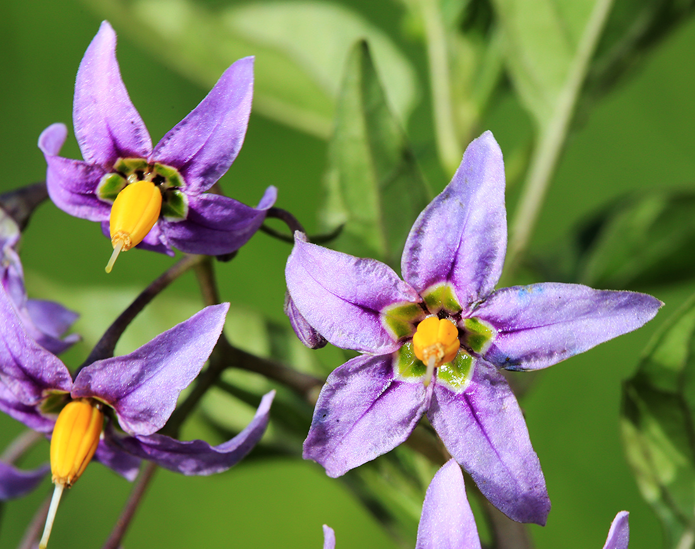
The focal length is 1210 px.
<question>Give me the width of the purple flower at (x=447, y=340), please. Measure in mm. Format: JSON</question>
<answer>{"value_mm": 17}</answer>
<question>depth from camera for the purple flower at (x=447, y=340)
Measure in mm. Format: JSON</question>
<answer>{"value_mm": 59}</answer>
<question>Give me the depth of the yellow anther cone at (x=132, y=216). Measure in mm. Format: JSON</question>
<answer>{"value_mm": 59}</answer>
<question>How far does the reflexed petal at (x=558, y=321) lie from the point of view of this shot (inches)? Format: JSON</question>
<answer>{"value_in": 2.2}</answer>
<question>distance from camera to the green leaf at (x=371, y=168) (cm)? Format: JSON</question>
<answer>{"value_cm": 7.0}</answer>
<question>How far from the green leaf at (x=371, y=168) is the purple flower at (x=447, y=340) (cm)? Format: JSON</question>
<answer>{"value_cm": 1.5}</answer>
